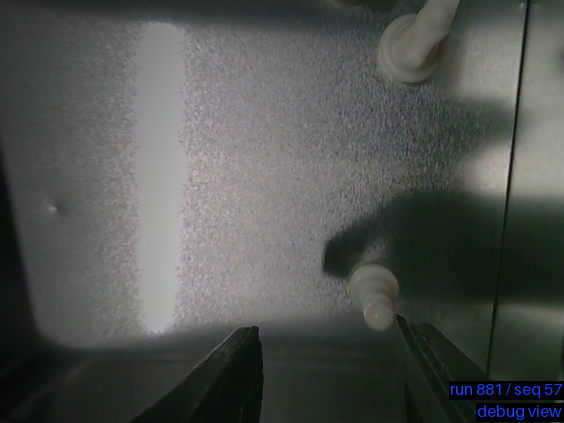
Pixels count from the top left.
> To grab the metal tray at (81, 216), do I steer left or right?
Left
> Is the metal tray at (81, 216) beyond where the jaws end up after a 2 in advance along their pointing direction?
No
